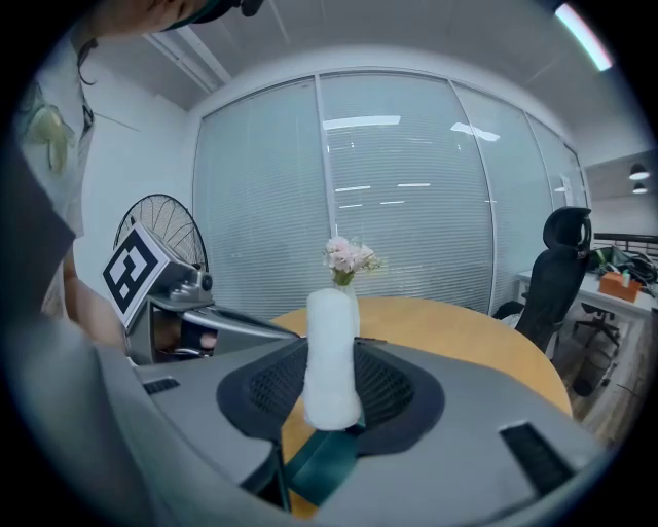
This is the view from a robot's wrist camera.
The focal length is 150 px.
1. Estimate the true distance between the point at x=260, y=156 and the point at x=425, y=295. Report lengths in mm.
Approximately 1397 millimeters
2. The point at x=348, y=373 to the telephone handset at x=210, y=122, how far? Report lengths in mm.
I can't see the telephone handset here.
3. Distance of the point at x=458, y=221 relative to the point at x=222, y=133? Report lengths in mm.
Approximately 1828 millimeters
